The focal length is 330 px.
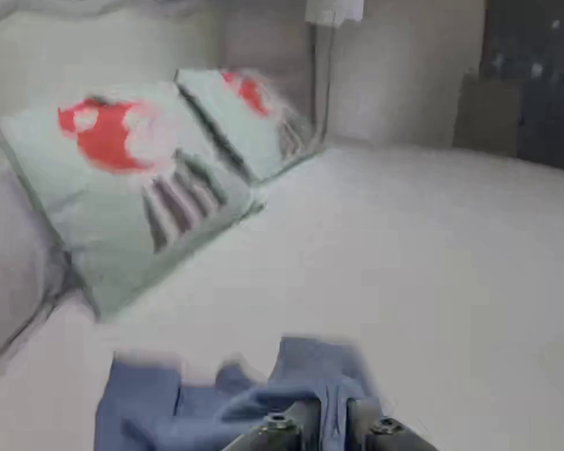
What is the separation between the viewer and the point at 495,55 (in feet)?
6.734

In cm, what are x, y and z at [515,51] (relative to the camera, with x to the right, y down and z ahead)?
(176.6, -149.6, 195.8)

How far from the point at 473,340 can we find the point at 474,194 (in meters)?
0.541

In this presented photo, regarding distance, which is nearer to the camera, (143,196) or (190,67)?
(143,196)

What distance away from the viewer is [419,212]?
658mm

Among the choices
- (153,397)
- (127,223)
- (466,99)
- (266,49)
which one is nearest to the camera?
(153,397)

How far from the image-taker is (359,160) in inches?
41.24

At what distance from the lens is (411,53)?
2.310 meters

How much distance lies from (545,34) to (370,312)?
2921 millimetres

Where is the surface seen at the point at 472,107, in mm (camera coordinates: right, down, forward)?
(1063, -723, 1618)

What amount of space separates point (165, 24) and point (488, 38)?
2.377 meters

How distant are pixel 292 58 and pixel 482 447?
245.6 centimetres

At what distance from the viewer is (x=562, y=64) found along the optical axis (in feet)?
5.925

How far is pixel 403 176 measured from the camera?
2.894 feet

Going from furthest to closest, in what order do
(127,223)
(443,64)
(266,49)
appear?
(443,64)
(266,49)
(127,223)

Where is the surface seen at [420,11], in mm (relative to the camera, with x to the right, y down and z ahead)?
(1009, -1775, 2147)

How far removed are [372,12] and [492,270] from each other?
263.1 centimetres

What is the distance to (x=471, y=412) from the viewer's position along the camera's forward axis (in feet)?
0.795

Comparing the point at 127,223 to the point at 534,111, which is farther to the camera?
the point at 534,111

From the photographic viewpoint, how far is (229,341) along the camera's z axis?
376mm

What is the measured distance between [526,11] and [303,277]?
2903 millimetres

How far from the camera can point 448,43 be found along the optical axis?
2.163m

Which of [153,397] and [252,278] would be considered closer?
[153,397]
